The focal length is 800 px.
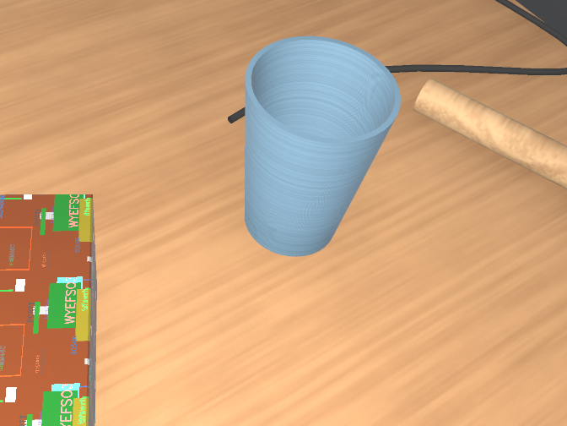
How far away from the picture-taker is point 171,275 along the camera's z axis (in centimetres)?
44.8

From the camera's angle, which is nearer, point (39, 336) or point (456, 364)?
point (39, 336)

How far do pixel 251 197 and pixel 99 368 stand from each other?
124mm

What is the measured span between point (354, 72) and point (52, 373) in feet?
0.741

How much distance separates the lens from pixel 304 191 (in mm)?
414

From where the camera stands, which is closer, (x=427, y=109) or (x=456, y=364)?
(x=456, y=364)

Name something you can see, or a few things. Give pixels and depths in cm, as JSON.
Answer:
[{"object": "cup", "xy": [301, 166], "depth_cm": 39.7}]

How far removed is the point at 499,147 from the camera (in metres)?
0.537

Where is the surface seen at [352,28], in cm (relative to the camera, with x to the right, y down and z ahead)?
(5.3, -14.2, 61.9)

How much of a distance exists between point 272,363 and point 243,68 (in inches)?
9.24

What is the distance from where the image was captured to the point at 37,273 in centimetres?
34.5

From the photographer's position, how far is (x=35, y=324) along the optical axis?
0.329m

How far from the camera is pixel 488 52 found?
2.048 ft

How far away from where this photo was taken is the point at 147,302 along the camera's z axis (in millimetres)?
434

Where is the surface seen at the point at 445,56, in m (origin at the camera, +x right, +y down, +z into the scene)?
(0.124, -0.119, 0.614)

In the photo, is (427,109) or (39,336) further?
(427,109)

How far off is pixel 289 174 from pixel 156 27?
0.769ft

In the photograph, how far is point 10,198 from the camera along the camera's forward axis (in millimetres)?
368
